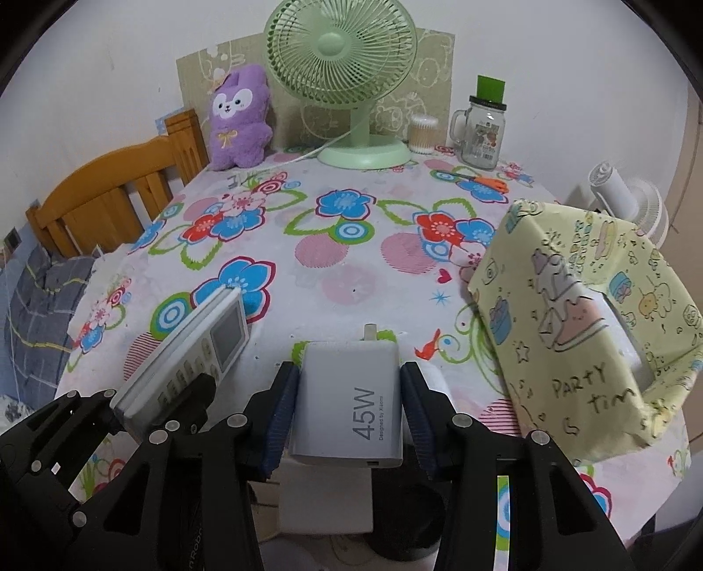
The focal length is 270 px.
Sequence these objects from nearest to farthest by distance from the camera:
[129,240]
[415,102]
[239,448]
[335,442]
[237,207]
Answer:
[239,448], [335,442], [237,207], [415,102], [129,240]

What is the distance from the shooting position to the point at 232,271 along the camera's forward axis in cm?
25.1

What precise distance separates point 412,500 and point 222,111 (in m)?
0.599

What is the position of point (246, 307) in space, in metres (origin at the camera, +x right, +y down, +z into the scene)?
(-0.088, 0.005, 0.220)

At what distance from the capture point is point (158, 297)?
0.231 meters

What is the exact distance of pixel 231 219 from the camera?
319 millimetres

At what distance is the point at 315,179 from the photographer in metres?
0.382

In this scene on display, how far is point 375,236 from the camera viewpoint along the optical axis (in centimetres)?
27.8

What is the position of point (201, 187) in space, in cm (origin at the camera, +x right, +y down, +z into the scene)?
(-27.0, -20.7, 40.8)

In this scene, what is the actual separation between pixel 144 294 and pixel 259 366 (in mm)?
178

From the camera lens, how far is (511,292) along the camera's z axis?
15.0 centimetres

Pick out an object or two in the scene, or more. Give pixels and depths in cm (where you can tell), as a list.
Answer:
- wooden headboard (110, 193)
- white fan (624, 198)
- remote (198, 356): 12.8 cm
- cotton-swab tub (423, 134): 43.9 cm
- glass jar mug (481, 136)
- purple plush (237, 119): 38.4 cm

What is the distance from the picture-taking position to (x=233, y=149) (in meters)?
0.416

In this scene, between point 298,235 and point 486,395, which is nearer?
point 486,395

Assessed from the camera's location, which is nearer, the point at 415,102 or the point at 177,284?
the point at 177,284

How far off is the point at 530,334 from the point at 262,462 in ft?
0.488

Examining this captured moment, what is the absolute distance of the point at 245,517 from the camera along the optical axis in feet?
0.140

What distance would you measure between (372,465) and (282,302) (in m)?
0.157
